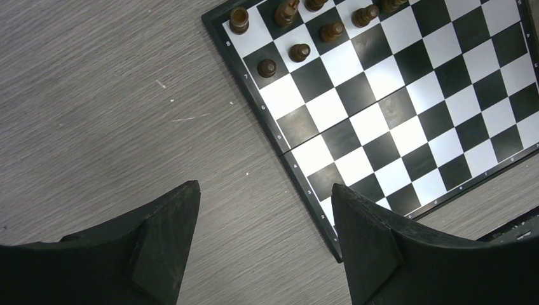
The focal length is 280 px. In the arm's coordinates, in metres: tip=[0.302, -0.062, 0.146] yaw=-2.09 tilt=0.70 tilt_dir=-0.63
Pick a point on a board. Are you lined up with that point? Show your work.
Board: at (399, 117)
Where the gripper would land, going straight down: (253, 148)
Offset right in the image ≈ 0.143 m
Offset up in the image ≈ 0.031 m
Image right, in the arm's axes = (cos(yaw), sin(yaw)) = (cos(-2.09), sin(-2.09)) = (-0.496, -0.868)
Image up, in the arm's axes = (-sin(yaw), cos(yaw)) = (0.868, -0.496)
Move = offset right * image right + offset up * image up = 0.143 * (-0.496, -0.868) + 0.031 * (0.868, -0.496) = (-0.044, -0.139) m
Goal = tip + move = (0.302, -0.062) + (-0.044, -0.139) = (0.258, -0.201) m
Length of the move = sqrt((-0.044)^2 + (-0.139)^2) = 0.146 m
Lined up (within 0.02 m)? 0.146 >= 0.02, so no
